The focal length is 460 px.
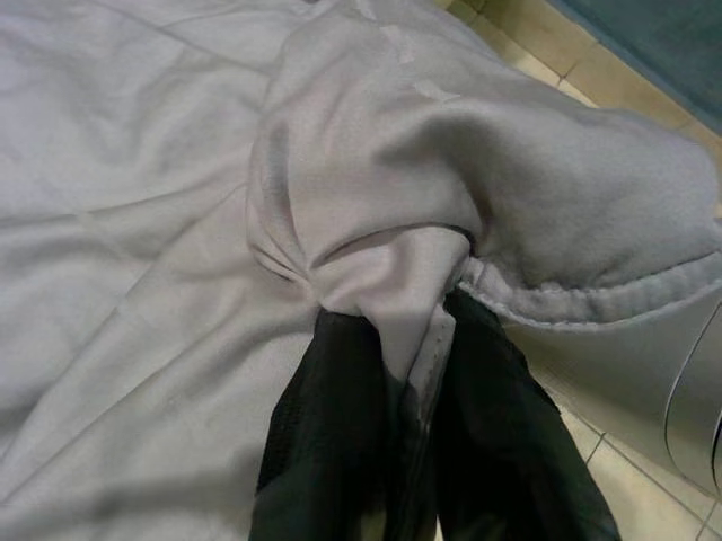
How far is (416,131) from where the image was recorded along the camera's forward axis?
7.4 cm

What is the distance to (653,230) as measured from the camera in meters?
0.066

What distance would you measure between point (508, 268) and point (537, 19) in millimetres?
899

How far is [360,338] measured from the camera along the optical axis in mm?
68

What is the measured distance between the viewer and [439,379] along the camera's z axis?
64mm

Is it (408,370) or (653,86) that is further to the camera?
(653,86)

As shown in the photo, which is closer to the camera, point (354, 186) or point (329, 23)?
point (354, 186)

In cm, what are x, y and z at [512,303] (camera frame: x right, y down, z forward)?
(2.5, 0.6, 7.9)

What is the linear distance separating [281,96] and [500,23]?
0.896 metres

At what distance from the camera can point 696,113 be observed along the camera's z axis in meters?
0.761

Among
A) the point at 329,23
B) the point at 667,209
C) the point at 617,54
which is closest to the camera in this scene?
the point at 667,209

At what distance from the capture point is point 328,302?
78mm

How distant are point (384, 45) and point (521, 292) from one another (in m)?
0.066

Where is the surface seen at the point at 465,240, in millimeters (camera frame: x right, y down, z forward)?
(17, -5, 77)

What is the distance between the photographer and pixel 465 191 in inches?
3.04

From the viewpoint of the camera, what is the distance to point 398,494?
63 mm

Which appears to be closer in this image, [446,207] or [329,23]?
[446,207]

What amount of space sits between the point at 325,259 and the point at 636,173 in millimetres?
51

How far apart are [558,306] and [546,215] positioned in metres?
0.015

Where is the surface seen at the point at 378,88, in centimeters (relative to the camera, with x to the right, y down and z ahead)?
(0.3, -3.6, 8.9)

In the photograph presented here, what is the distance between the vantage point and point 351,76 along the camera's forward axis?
9.7 cm

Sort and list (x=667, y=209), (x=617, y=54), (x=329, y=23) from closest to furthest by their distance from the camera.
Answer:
(x=667, y=209) < (x=329, y=23) < (x=617, y=54)

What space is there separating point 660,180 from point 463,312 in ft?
0.114
